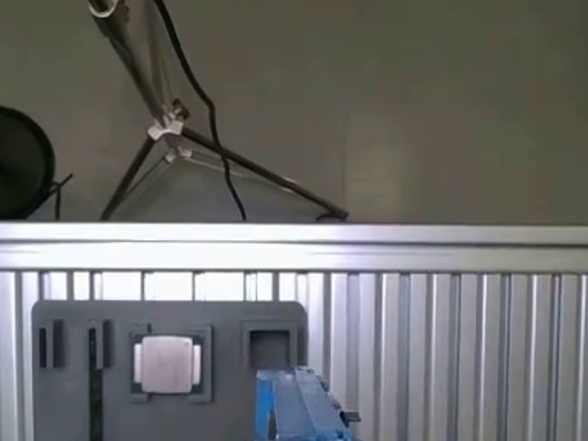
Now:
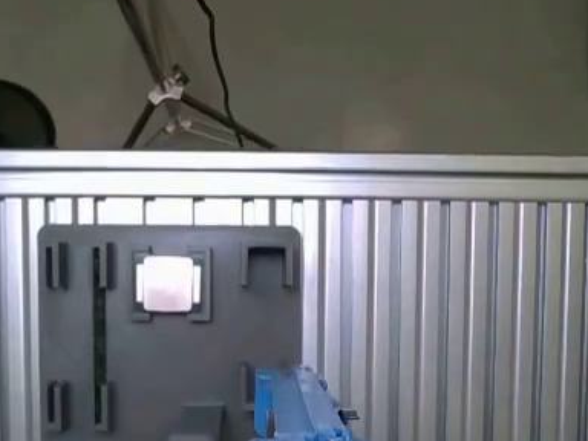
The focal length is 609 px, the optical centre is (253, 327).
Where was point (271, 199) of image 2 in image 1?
[274, 273]
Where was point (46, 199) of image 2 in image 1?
[40, 273]
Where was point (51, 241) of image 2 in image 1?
[45, 319]
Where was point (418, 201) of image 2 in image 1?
[427, 274]
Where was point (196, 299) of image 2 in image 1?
[196, 379]
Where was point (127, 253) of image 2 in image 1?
[125, 331]
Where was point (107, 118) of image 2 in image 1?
[108, 139]
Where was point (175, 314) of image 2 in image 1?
[175, 395]
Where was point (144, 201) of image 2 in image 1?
[142, 275]
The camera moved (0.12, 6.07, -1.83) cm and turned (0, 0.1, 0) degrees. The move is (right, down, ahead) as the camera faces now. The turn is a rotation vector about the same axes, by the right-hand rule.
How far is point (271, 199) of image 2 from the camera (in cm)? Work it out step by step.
In image 1: (274, 273)
Lens distortion: small
With the camera's turn undone = (274, 273) rotated by (0, -0.1, 0) degrees = (273, 273)
Parallax in y = 273 - 199 = 74 px
Pixels from centre = 273 - 327 = -54 px
Depth = (focal length * move down - pixels from centre * move ahead) / parallax = (609 * 6.07 - (-54) * (-1.83)) / 74 = (3696.63 - 98.82) / 74 = 3597.81 / 74 = 48.6 cm
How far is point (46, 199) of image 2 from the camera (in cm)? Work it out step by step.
In image 1: (40, 273)
Lens distortion: small
With the camera's turn undone = (40, 273) rotated by (0, -0.1, 0) degrees = (39, 273)
Parallax in y = 273 - 199 = 74 px
Pixels from centre = 273 - 327 = -54 px
Depth = (focal length * move down - pixels from centre * move ahead) / parallax = (609 * 6.07 - (-54) * (-1.83)) / 74 = (3696.63 - 98.82) / 74 = 3597.81 / 74 = 48.6 cm
